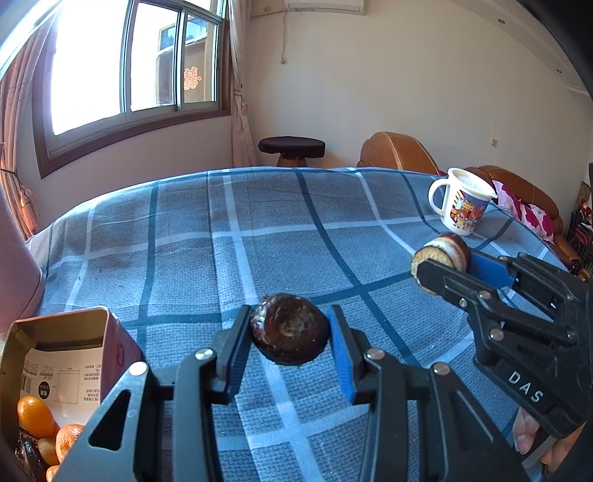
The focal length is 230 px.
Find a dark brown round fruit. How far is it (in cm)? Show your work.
Pixel: (293, 330)
Opposite edges: (257, 307), (321, 353)
Span in the image = √((321 − 257)² + (353 − 307)²) = 79 px
Actual span ≈ 3.7 cm
Depth = focal length × actual span / span in the image = 230 × 3.7 / 79 = 10.8 cm
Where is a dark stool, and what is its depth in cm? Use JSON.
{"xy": [293, 147], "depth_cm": 175.7}
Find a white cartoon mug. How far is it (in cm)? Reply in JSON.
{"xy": [463, 208], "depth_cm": 28.9}
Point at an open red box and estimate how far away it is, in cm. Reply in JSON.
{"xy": [111, 334], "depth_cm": 10.4}
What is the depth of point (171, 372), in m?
0.07
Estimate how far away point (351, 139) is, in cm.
206.8
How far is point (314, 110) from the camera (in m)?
1.96
